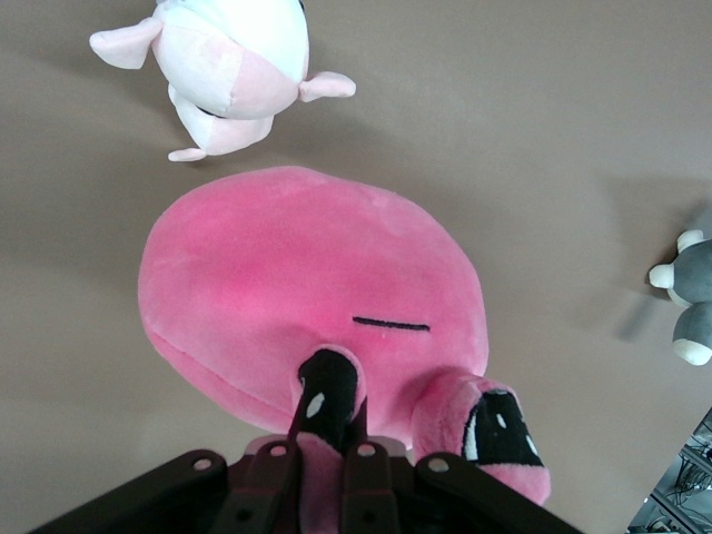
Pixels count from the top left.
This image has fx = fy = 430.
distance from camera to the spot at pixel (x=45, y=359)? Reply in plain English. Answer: The camera sees the spot at pixel (x=45, y=359) at a depth of 0.453 m.
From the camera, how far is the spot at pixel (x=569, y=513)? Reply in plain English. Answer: The camera is separated from the spot at pixel (x=569, y=513) by 0.900 m.
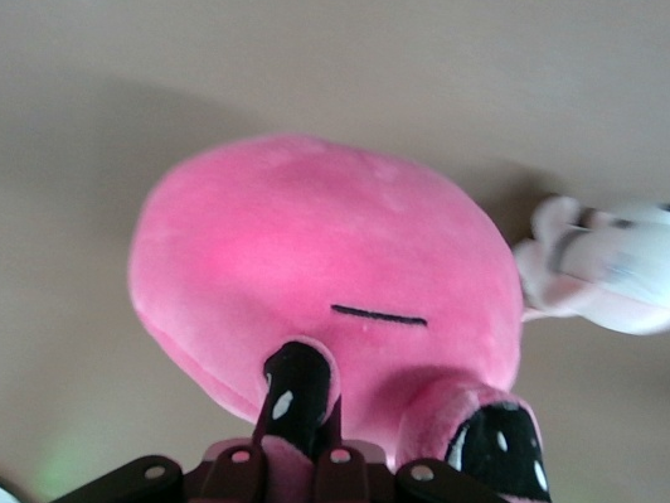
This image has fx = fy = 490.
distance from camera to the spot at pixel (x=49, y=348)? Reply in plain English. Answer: The camera sees the spot at pixel (x=49, y=348) at a depth of 0.539 m.
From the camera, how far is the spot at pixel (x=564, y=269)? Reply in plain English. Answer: The camera is separated from the spot at pixel (x=564, y=269) by 0.420 m.
